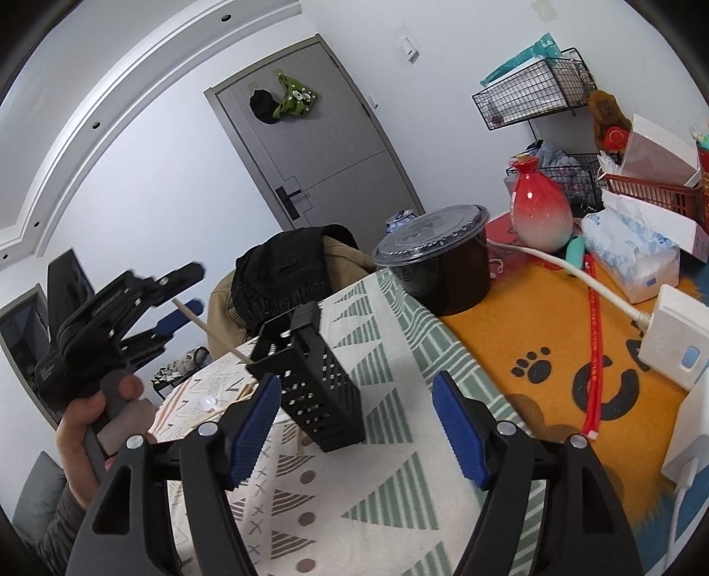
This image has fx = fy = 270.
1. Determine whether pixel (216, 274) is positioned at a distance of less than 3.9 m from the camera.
yes
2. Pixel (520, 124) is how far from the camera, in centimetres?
51.8 cm
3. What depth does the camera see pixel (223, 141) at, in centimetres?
140.6 cm
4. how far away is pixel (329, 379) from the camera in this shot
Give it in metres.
0.226 m
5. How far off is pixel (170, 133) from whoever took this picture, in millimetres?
1295 mm
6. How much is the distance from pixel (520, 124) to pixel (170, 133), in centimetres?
203.0 cm
